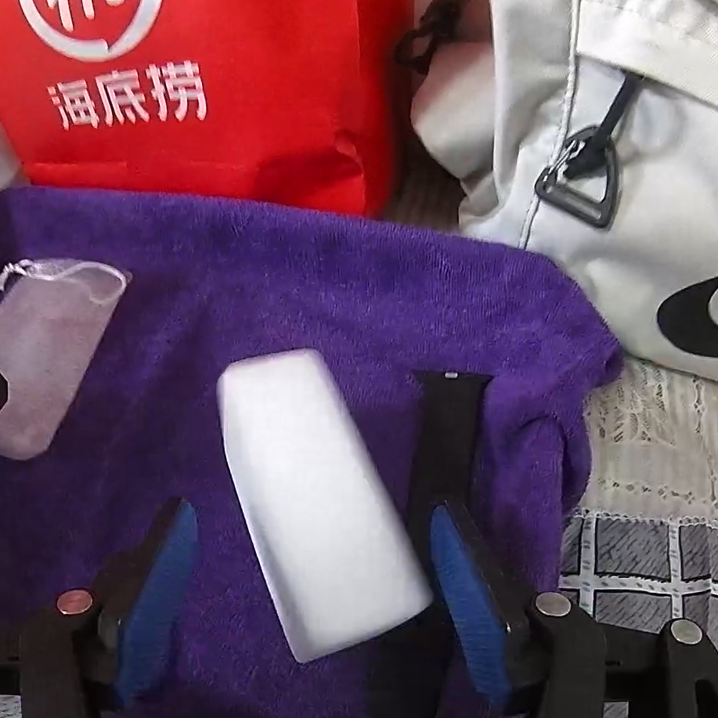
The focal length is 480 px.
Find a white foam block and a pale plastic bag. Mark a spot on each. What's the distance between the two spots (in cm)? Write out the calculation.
White foam block: pixel (344, 578), depth ≈ 10.6 cm
Pale plastic bag: pixel (45, 330), depth ≈ 21.2 cm
Gap across the image ≈ 15.8 cm
Depth gap = 21.2 - 10.6 = 10.6 cm
Distance = √(gap across the image² + depth gap²) = √(15.8² + 10.6²) = 19.0 cm
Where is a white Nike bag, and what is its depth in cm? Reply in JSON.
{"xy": [658, 182], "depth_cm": 13.1}
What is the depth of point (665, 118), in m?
0.116
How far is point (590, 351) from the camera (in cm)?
14.4
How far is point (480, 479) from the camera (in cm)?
16.0
